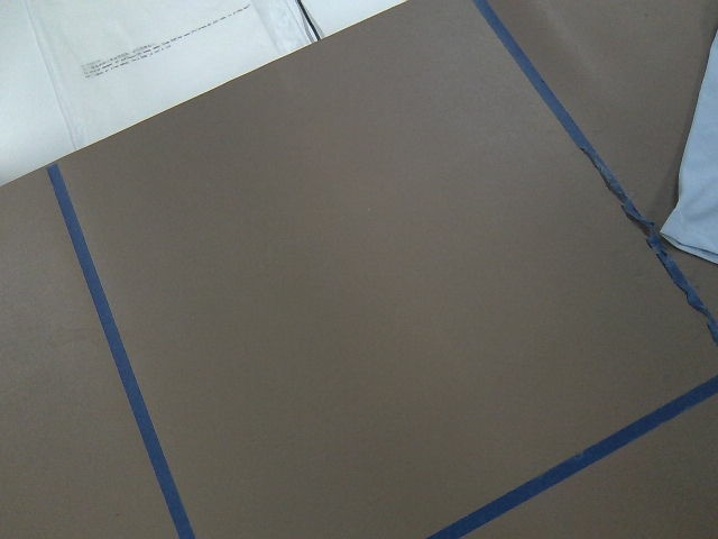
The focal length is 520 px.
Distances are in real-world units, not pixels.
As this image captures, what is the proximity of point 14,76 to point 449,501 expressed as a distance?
0.644 m

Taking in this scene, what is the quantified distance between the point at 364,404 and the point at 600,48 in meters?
0.362

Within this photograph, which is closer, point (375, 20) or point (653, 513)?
point (653, 513)

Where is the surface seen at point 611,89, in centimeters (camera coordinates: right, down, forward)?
(21.3, -15.4, 43.9)

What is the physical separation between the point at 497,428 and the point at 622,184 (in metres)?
0.217

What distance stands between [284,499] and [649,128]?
40.6 cm

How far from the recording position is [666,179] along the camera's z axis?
41.5 cm

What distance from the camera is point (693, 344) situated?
0.379m

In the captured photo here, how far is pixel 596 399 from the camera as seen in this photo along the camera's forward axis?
0.372m

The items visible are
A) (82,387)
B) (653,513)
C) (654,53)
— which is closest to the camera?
(653,513)

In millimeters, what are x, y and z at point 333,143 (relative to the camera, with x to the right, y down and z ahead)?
(-22, -108, 437)

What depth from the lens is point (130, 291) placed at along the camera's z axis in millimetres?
410

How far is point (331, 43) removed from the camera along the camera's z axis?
46.4cm

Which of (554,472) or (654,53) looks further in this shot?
(654,53)

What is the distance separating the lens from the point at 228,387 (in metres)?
0.386

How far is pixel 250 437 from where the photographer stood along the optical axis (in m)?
0.376

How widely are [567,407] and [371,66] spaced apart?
319mm

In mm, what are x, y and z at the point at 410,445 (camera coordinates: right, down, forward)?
(36, 122, 370)

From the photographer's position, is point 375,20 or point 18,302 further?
point 375,20

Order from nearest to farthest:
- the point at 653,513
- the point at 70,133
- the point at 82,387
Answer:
1. the point at 653,513
2. the point at 82,387
3. the point at 70,133

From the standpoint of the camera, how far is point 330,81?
454 mm

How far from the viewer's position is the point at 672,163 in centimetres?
41.9

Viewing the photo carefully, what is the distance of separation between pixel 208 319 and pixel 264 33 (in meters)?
0.364
